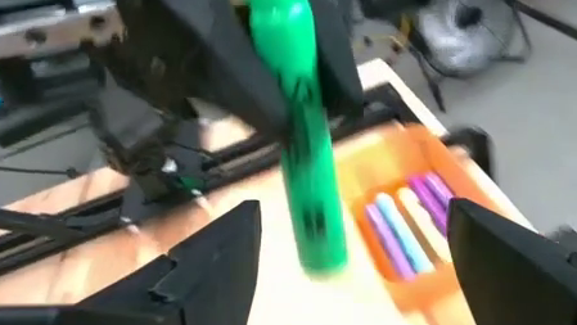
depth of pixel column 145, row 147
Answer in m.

0.568 meters

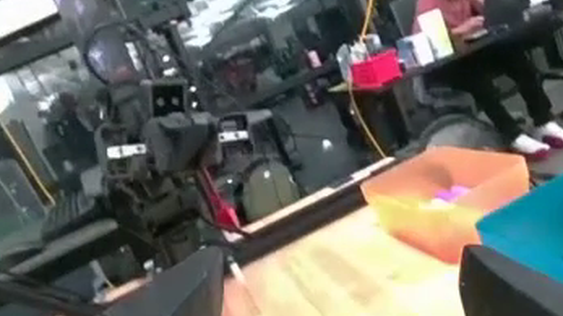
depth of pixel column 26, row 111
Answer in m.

3.434 meters

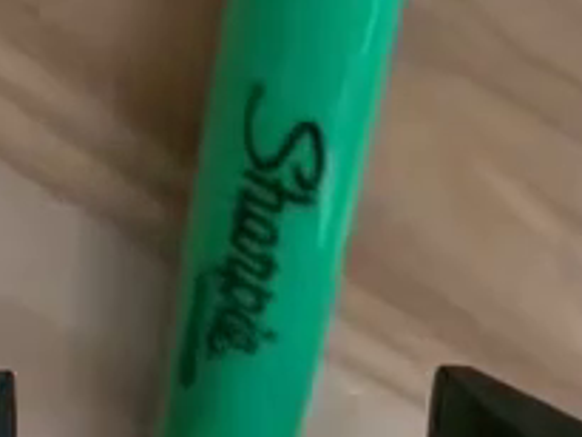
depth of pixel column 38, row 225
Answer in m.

0.111 meters

